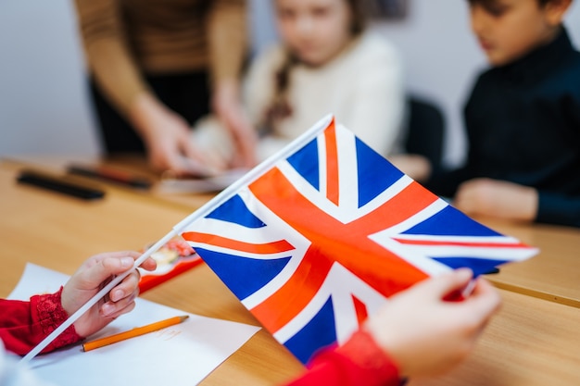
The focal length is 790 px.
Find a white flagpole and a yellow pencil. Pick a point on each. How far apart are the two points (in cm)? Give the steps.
White flagpole: at (184, 225), depth: about 57.6 cm
Yellow pencil: at (132, 332), depth: about 57.3 cm
Gap in the image plane: about 8.7 cm
Depth gap = 57.6 - 57.3 = 0.3 cm
Distance = sqrt(gap in the image plane^2 + depth gap^2) = sqrt(8.7^2 + 0.3^2) = 8.7 cm
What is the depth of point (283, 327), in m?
0.537
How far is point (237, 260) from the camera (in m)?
0.573
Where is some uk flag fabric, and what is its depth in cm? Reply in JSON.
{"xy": [335, 239], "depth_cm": 55.3}
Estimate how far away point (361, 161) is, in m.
0.589
